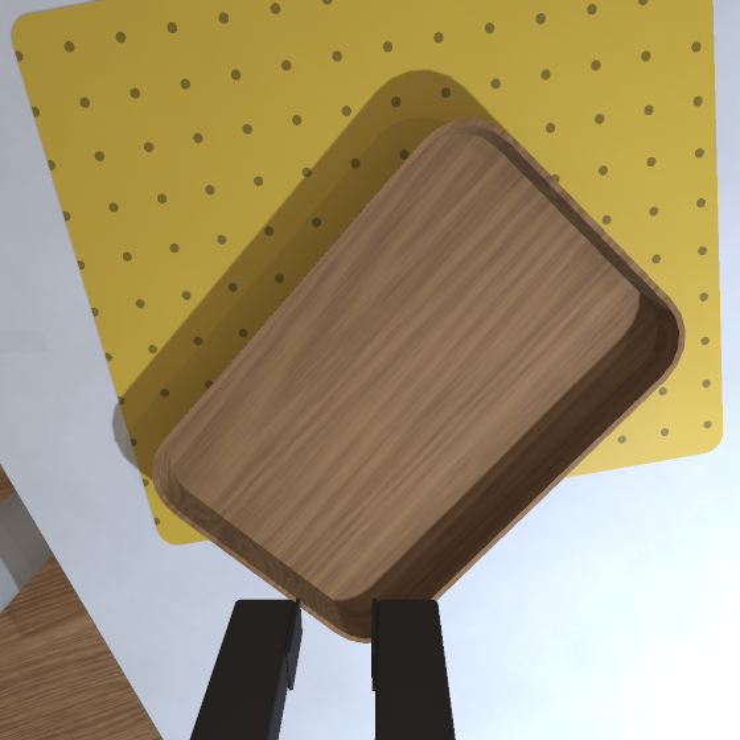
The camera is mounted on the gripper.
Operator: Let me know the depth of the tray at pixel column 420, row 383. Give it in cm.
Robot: 29.3 cm
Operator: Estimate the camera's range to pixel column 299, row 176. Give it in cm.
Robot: 26.9 cm
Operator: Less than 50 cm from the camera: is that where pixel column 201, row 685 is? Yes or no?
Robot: yes
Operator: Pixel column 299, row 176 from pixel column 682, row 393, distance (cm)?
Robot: 22.1 cm
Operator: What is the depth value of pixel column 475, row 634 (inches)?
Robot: 13.2 in
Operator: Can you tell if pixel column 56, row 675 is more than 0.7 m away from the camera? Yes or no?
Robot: yes
